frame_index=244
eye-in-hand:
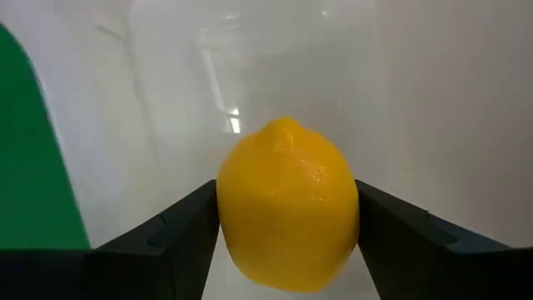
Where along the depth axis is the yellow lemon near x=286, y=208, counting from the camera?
around 7.6 centimetres

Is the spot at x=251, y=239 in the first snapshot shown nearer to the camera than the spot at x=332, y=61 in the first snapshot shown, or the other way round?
the spot at x=251, y=239 in the first snapshot shown

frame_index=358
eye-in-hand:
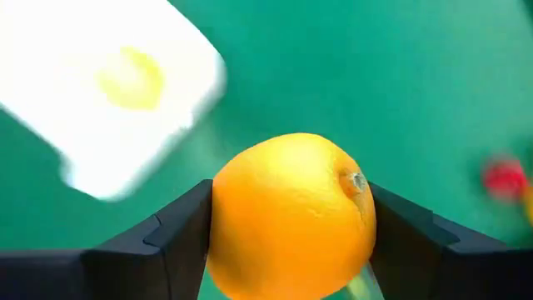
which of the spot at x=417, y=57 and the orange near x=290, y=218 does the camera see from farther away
the spot at x=417, y=57

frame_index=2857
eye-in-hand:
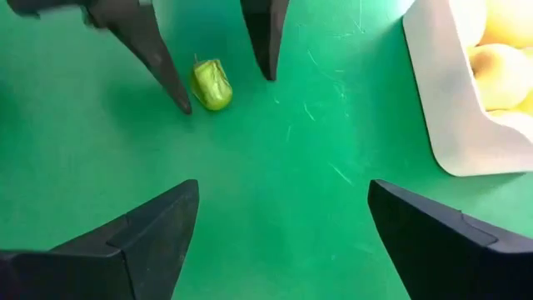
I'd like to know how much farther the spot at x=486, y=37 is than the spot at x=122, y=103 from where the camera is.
around 5.4 centimetres

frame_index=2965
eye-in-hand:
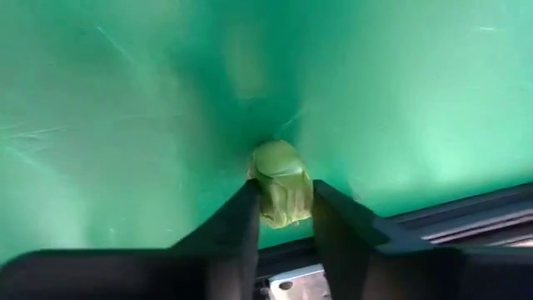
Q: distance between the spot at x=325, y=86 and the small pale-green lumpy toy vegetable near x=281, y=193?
around 4.4 centimetres

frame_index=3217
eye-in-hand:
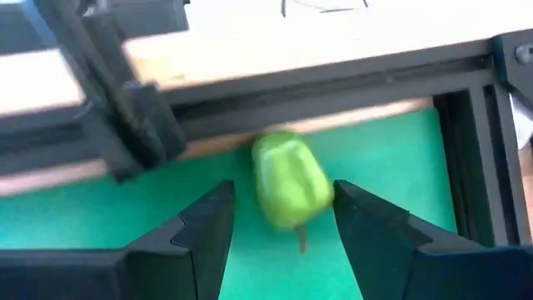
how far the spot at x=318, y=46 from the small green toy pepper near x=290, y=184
around 5.9 centimetres

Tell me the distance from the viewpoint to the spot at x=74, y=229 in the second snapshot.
around 28.1 centimetres

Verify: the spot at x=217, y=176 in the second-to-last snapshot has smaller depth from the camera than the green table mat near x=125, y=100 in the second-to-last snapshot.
no

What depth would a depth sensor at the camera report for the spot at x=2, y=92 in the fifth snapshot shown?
around 9.3 centimetres

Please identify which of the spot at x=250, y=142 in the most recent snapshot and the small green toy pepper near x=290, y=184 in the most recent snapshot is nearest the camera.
the small green toy pepper near x=290, y=184 in the most recent snapshot

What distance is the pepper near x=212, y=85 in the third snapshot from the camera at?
around 19.1 centimetres

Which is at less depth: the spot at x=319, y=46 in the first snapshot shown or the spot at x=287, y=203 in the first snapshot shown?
the spot at x=287, y=203 in the first snapshot shown

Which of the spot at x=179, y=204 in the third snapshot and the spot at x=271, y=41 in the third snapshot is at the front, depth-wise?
the spot at x=179, y=204 in the third snapshot

